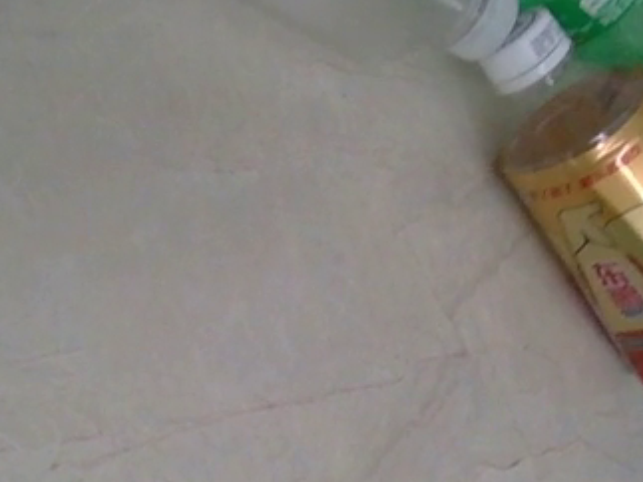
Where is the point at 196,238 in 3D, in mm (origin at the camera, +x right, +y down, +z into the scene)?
(-41, -1, 254)

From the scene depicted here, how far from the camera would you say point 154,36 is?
25.8cm

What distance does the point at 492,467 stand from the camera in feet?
1.048

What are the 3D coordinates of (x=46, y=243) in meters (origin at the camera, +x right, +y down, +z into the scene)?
(-0.080, 0.001, 0.223)

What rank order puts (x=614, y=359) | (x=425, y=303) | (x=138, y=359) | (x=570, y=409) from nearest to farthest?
1. (x=138, y=359)
2. (x=425, y=303)
3. (x=570, y=409)
4. (x=614, y=359)

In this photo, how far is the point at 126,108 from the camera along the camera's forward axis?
247 millimetres

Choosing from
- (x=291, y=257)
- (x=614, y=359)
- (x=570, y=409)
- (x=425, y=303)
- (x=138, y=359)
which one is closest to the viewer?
(x=138, y=359)

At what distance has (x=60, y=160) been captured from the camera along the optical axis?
0.756 ft

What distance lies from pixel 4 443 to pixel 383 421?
0.456ft

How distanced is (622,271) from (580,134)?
0.060 metres

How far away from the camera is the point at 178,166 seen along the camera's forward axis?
0.834ft

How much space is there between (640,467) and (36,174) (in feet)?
1.022

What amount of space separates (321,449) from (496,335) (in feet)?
0.335

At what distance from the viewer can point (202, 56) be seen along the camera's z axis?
0.267 metres

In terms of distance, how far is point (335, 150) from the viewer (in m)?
0.296

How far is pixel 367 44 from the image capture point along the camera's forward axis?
0.951 ft

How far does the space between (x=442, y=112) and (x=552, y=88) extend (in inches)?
2.40

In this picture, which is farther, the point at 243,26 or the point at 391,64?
the point at 391,64

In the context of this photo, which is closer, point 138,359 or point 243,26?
point 138,359

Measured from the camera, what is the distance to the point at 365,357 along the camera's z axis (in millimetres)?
288

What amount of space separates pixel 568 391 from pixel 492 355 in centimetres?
5.1

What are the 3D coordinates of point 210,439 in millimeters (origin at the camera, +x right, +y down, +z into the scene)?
(-36, 63, 244)

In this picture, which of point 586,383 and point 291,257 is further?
point 586,383
